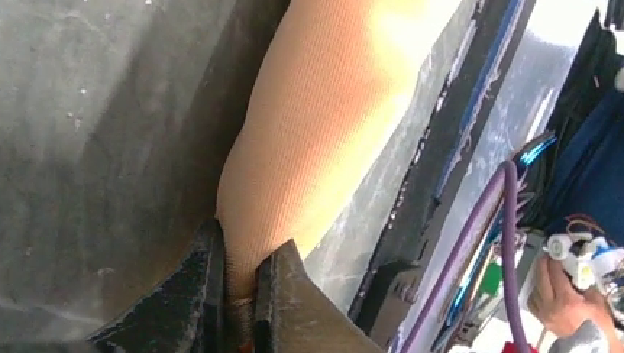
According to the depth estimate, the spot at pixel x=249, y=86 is 0.155 metres from the camera.
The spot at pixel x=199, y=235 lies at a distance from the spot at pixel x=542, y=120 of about 0.673 metres.
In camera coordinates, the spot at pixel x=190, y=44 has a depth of 0.128 metres.
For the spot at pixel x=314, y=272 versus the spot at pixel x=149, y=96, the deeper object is the spot at pixel x=314, y=272.
